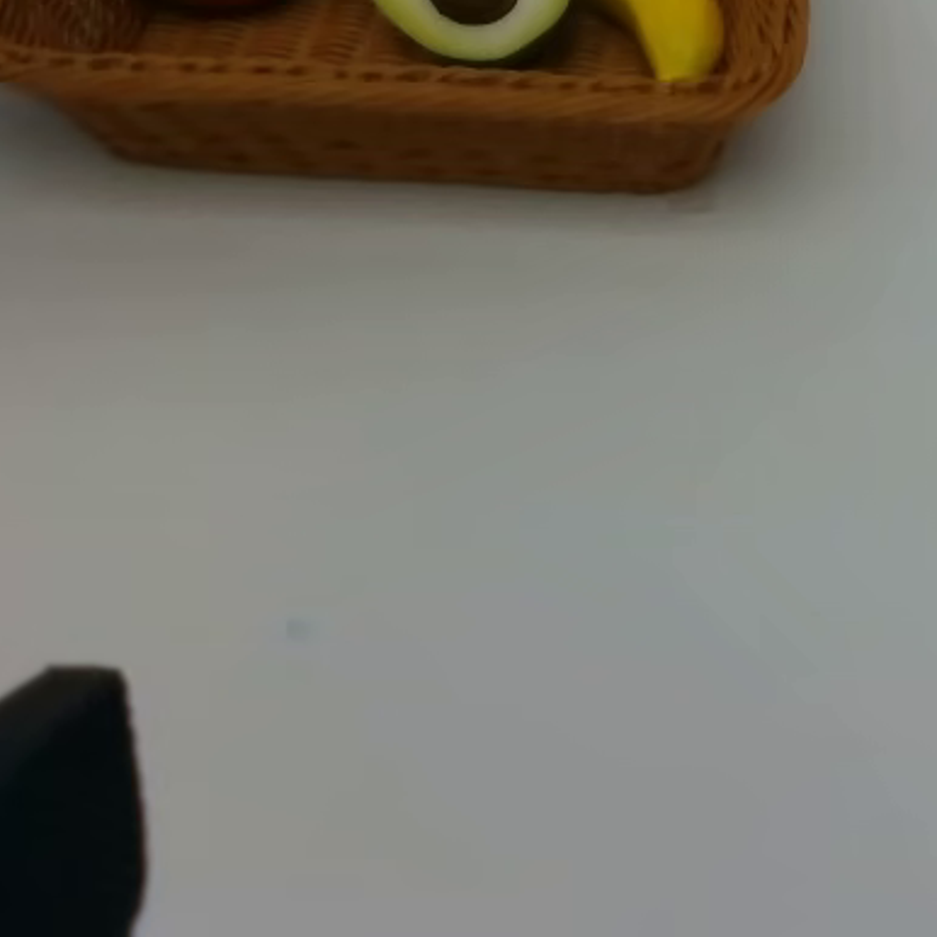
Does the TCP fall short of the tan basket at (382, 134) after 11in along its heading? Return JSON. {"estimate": true}
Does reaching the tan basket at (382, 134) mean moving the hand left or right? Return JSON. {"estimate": "left"}
